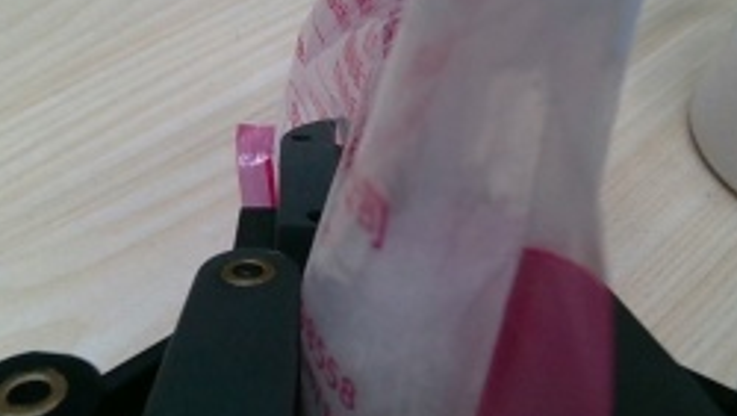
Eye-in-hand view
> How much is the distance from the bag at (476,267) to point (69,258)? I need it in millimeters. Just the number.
138
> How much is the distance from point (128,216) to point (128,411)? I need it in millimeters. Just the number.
115
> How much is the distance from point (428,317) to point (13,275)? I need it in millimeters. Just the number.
139
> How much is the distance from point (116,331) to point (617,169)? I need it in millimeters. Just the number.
149
